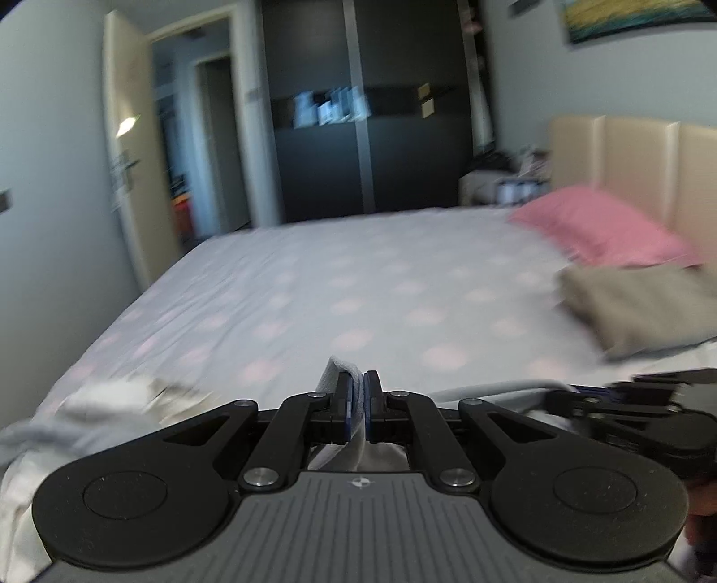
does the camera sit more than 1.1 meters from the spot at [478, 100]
Yes.

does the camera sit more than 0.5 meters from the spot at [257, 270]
Yes.

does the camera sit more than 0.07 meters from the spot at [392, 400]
Yes.

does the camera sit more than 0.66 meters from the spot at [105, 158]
Yes.

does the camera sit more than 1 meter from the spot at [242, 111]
Yes.

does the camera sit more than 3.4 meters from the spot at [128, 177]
No.

